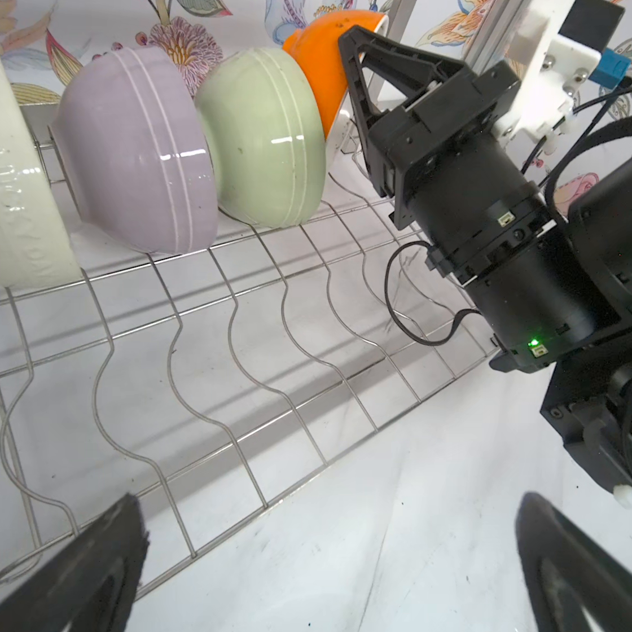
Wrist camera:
To tow the small bowl at (124, 128) further from the centre of the photo, which side of it should the rope be tied to, left or right? Answer: Left
Is the small bowl at (124, 128) most distant from the left or right edge of the photo? Answer: Right
